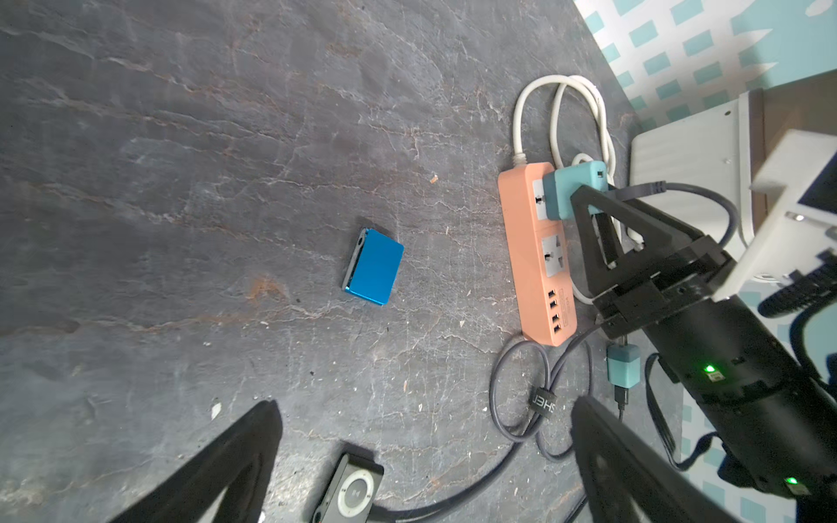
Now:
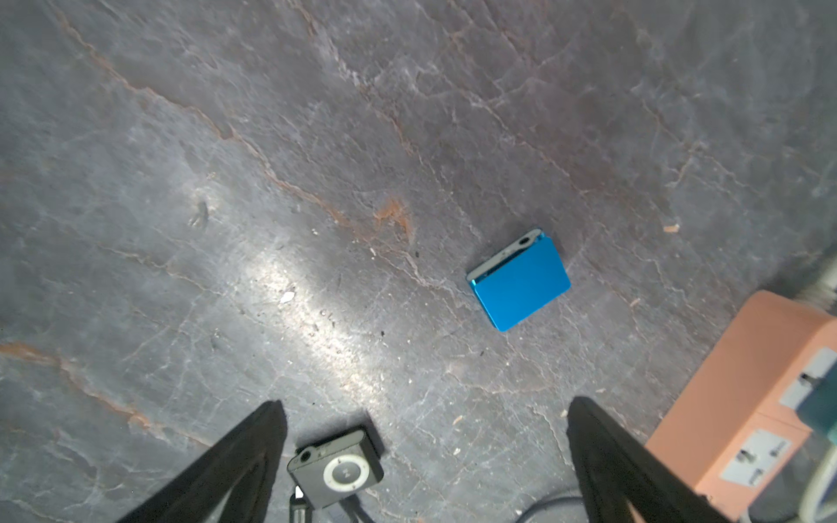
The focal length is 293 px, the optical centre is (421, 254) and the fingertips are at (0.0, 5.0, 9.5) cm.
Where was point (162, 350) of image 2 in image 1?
out of view
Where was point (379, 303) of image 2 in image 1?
[295, 354]
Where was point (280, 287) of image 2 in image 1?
[204, 408]
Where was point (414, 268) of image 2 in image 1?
[303, 310]
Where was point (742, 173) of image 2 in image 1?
[444, 130]
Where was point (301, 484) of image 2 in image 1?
out of view
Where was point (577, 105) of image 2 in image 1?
[335, 147]
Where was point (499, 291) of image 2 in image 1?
[367, 281]
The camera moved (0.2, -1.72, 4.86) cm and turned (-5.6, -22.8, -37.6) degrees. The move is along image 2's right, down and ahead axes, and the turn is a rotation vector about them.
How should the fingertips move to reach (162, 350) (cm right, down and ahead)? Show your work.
Same point in image 1: out of view, so can't triangulate
Depth ≈ 12.5 cm
Right of the camera ≈ -11.1 cm
Down from the camera ≈ 3.9 cm
Offset = (right, down, depth) - fingertips = (-11.1, 3.9, 12.5) - (0.0, 5.0, 9.5) = (-11.1, -1.1, 3.0) cm
Would the fingertips close on that exact spot? no
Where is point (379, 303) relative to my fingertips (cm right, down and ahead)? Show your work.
Same point in image 1: (295, 354)
Lens distortion: small, but non-square pixels can throw off triangulation
Depth ≈ 13.4 cm
Right of the camera = (x - centre x) × depth / focal length = (379 - 421) × 13.4 / 293 = -1.9 cm
Down from the camera = (y - centre y) × depth / focal length = (303 - 254) × 13.4 / 293 = 2.2 cm
Offset = (right, down, depth) - fingertips = (-1.9, 2.2, 13.4) - (0.0, 5.0, 9.5) = (-1.9, -2.8, 3.9) cm
Would the fingertips close on that exact spot? no
